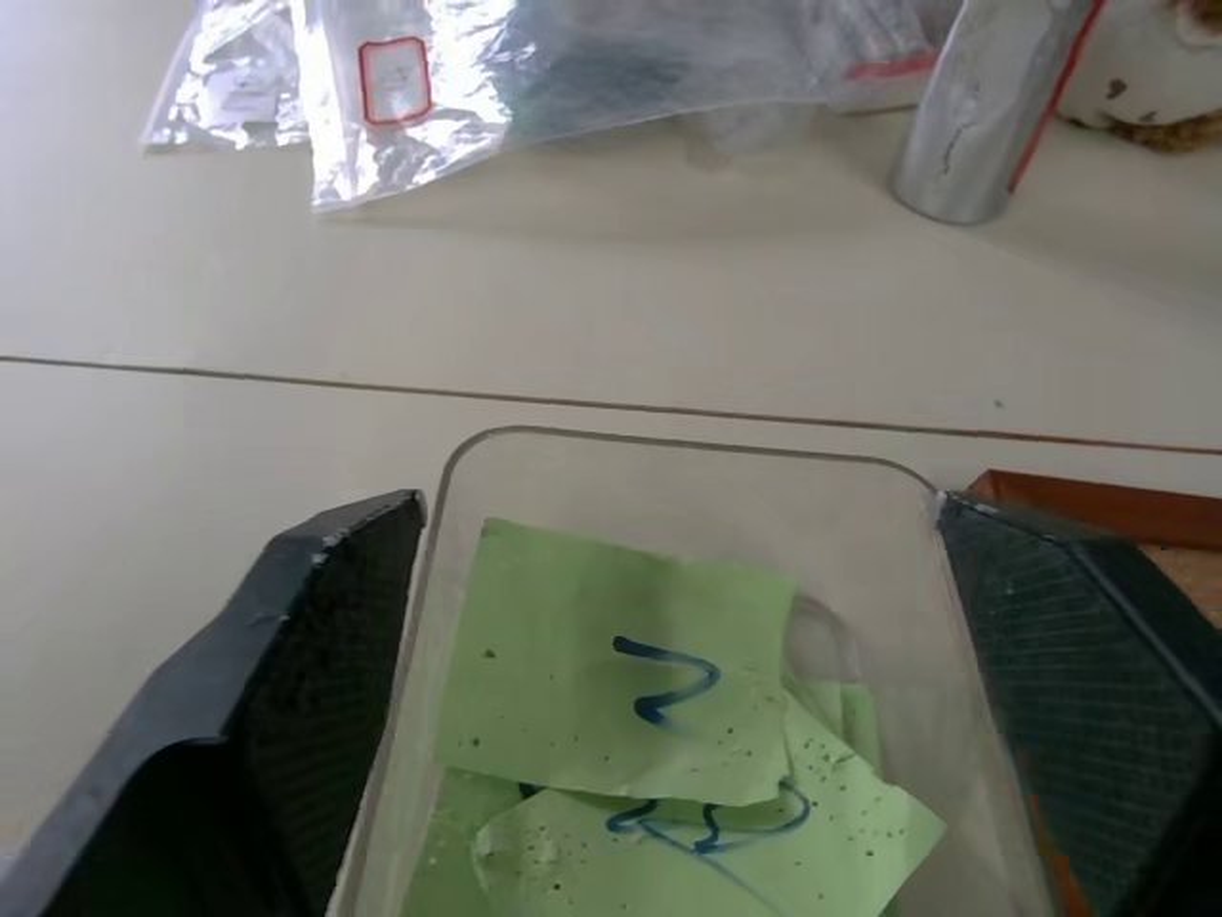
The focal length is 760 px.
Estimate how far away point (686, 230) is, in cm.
29.7
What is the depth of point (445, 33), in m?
0.337
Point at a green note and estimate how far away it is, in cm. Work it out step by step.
Pixel: (569, 625)
Edges: (457, 641), (784, 701)
Span in the image = sqrt((784 - 457)**2 + (701 - 641)**2) = 332 px
Real span ~ 6.7 cm
Distance = focal length * real span / span in the image = 760 * 6.7 / 332 = 15.3 cm
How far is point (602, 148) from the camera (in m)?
0.318
